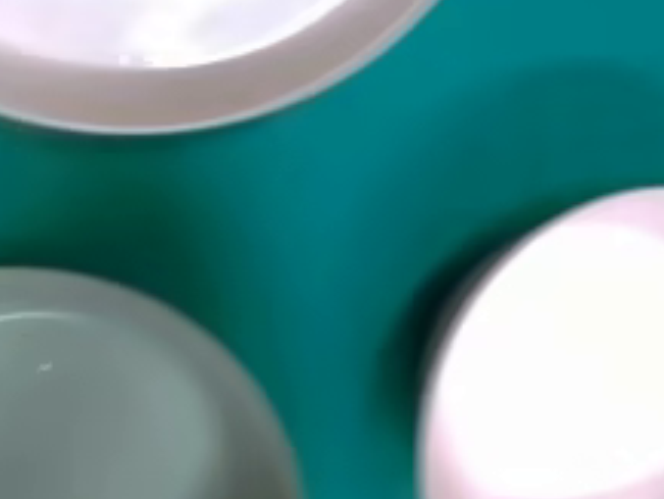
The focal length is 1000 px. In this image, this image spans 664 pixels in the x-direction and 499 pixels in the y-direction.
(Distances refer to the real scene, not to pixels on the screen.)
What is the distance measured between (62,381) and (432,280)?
98 mm

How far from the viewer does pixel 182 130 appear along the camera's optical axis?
0.234 meters

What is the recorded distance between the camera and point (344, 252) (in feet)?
0.866

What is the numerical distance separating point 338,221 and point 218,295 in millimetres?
36

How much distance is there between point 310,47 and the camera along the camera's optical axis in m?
0.248

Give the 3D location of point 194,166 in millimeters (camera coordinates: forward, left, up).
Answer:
(256, 34, 21)

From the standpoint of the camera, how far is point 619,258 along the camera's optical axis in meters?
0.268

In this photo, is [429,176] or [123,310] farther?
[429,176]

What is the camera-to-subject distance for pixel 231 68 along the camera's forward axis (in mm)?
248

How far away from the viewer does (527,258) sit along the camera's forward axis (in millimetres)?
265

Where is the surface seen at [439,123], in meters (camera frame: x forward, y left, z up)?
(0.265, -0.029, 0.034)

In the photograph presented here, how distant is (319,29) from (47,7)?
0.215 feet

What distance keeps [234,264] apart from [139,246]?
0.95 inches

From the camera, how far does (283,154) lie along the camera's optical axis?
0.849 feet

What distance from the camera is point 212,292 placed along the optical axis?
0.852ft
